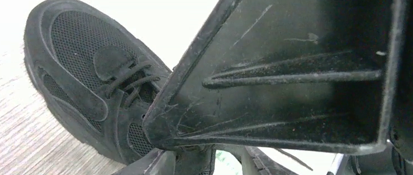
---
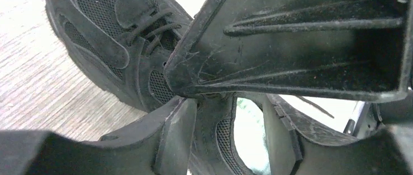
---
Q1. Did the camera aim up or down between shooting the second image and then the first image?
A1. Up.

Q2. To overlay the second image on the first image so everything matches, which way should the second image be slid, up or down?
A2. Down.

